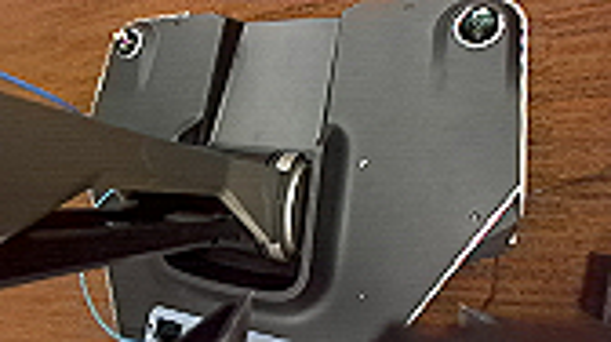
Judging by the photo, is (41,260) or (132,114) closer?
(41,260)

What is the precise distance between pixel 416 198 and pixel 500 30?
22.8 cm

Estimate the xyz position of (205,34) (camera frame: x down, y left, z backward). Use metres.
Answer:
(-0.223, 0.162, -0.534)

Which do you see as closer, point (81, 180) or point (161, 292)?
point (81, 180)

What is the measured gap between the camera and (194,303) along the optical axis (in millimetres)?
444

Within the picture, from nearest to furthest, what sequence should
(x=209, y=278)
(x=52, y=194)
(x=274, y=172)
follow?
1. (x=52, y=194)
2. (x=274, y=172)
3. (x=209, y=278)

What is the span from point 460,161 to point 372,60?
0.575 ft

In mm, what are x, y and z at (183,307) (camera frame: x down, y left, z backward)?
(188, 167, -451)

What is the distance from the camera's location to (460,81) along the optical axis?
1.325 ft

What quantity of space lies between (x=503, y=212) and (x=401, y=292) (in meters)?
0.145

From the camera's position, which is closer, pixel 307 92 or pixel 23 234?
pixel 23 234

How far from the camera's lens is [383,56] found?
1.438ft

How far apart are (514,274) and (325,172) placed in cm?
41.2

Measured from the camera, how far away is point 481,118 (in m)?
0.388

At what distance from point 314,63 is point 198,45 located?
0.640ft

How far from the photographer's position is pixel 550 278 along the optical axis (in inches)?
22.31

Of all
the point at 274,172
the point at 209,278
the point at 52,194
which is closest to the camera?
the point at 52,194

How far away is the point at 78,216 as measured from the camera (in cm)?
21.9

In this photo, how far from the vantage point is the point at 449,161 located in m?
0.388

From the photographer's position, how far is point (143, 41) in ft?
1.830

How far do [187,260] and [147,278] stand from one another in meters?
0.076

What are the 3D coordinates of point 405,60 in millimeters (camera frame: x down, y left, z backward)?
(-145, -131, -429)

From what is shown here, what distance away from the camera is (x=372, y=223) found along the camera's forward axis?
0.401m
